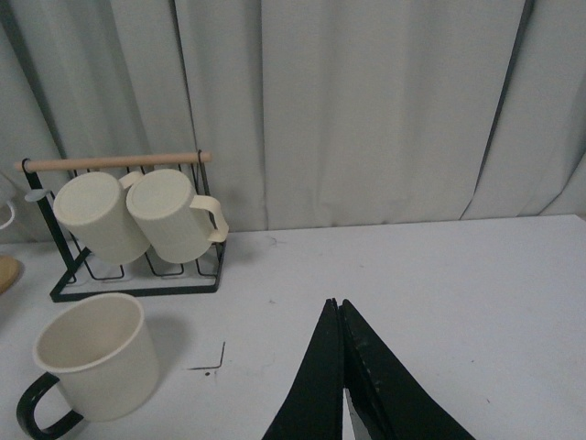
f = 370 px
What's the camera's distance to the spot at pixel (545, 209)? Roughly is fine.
64 centimetres
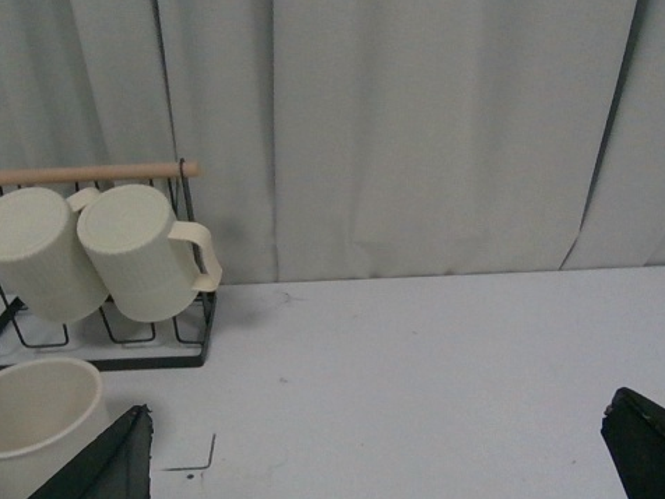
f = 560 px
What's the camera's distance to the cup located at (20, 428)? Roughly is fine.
39 centimetres
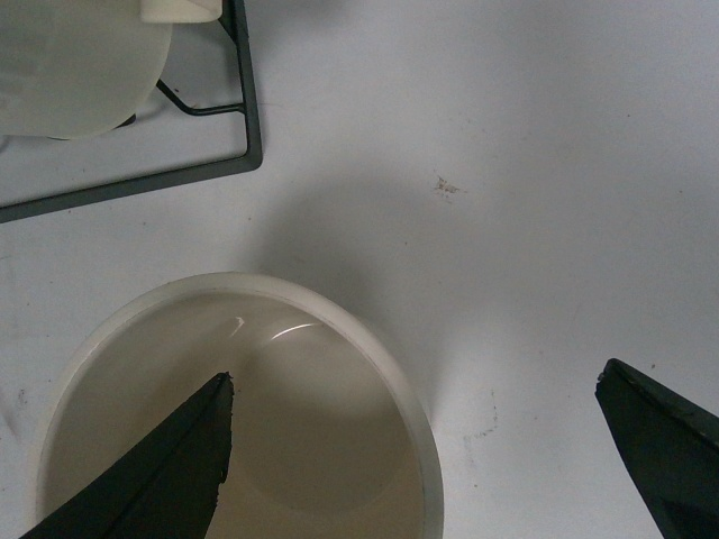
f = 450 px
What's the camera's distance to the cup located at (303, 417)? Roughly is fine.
18 centimetres
